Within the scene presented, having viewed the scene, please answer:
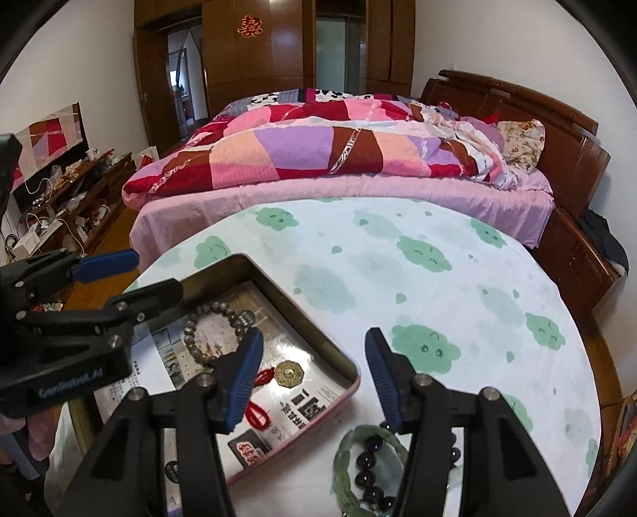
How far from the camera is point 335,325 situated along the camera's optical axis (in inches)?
8.13

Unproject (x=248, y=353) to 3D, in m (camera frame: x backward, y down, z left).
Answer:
(-0.095, 0.034, 0.026)

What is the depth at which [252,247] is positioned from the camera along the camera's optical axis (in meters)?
0.270

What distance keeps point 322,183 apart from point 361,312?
1.895 feet

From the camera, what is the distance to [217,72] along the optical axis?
6.628ft

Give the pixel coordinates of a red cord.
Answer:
[259,413]

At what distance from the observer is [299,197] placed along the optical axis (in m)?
0.697

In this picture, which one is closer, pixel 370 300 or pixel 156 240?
pixel 370 300

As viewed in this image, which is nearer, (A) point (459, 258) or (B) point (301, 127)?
(A) point (459, 258)

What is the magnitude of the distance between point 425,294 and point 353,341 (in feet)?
0.296

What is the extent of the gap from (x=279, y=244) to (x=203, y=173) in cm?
56.0

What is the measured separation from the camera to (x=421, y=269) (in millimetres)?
245

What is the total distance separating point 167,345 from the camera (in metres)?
0.181

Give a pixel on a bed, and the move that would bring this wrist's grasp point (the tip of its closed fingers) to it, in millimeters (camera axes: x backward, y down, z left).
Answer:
[358,191], offset (-586, -285, -146)

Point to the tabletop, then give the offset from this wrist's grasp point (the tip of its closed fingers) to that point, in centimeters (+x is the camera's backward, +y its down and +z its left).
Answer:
[457,277], offset (-10.5, -3.0, -16.0)

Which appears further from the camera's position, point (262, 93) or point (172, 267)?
point (262, 93)

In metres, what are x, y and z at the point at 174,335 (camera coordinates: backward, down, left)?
(-0.189, 0.057, 0.122)

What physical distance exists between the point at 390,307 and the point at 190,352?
18.2 centimetres

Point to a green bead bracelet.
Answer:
[350, 457]

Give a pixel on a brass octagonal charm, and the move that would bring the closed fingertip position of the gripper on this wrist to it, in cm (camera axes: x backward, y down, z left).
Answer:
[289, 372], offset (-4.5, 4.1, 1.7)

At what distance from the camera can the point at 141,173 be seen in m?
0.664

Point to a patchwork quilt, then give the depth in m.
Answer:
[311, 147], 0.687 m

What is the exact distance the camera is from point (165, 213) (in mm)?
656
